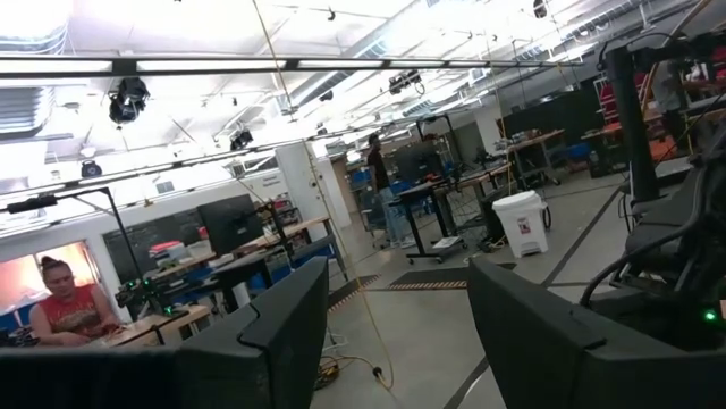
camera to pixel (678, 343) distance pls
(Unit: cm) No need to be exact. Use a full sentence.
From the viewpoint of this photo, pixel (678, 343) is 35 cm away.
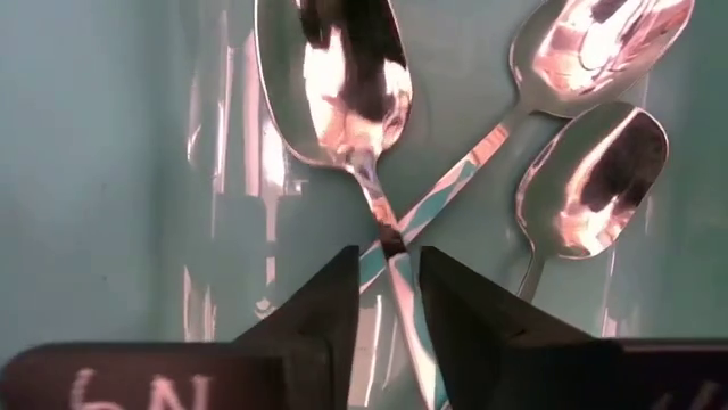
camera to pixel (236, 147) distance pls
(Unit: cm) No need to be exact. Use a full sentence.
From the viewpoint of this photo, pixel (236, 147) is 11 cm away.
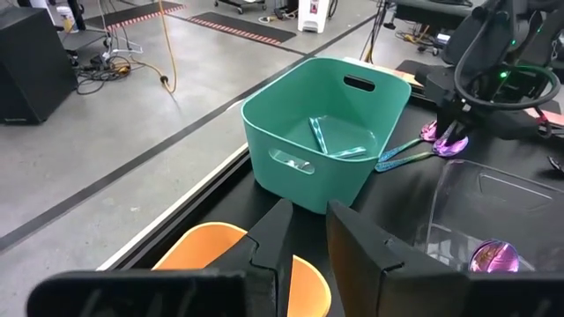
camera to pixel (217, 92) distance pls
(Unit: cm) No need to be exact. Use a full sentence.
From the viewpoint of this photo, pixel (217, 92) is 235 cm away.
